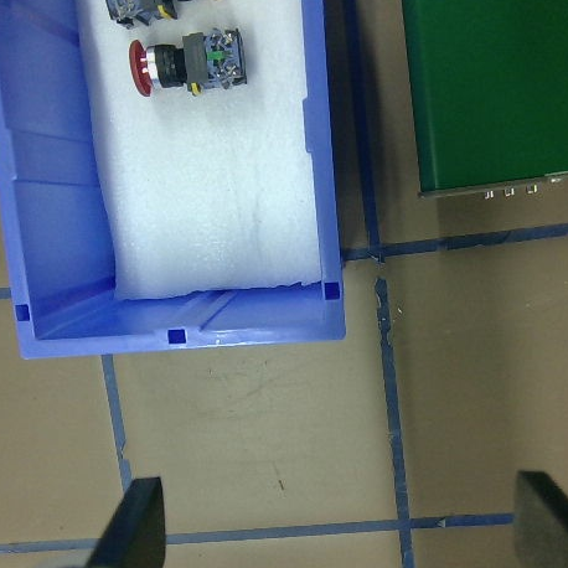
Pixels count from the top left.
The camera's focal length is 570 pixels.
how far left or right do the fingers have to go to be in line with the bin at (26, 169)
(Unit: mm)
178 millimetres to the left
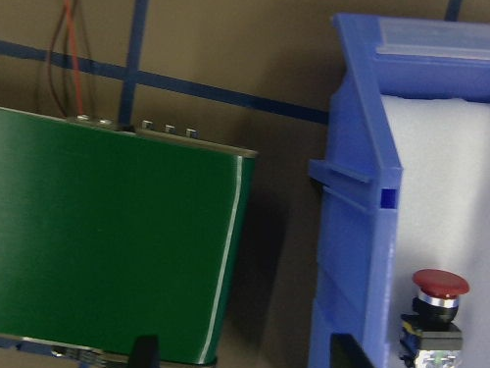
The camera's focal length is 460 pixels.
how far left or right do the fingers have to go to be in line with the red button at (434, 327)
(Unit: mm)
156 millimetres to the right
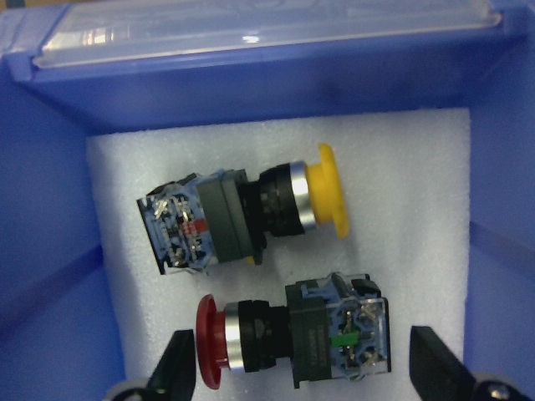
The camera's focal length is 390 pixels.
how far left or right do the fingers have to go to be in line with the red button at (292, 342)
(Unit: mm)
3 millimetres to the left
